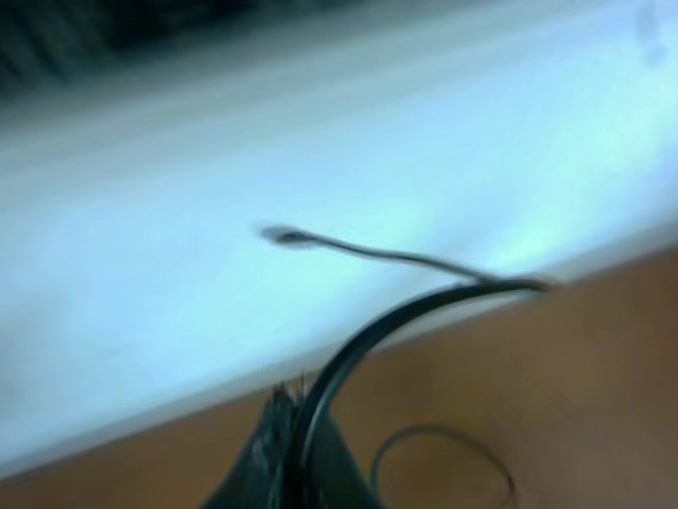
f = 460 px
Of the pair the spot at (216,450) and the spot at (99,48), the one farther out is the spot at (216,450).
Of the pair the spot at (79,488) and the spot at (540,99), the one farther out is the spot at (79,488).
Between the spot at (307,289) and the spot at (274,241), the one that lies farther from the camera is the spot at (307,289).
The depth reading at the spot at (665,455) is 490 mm.
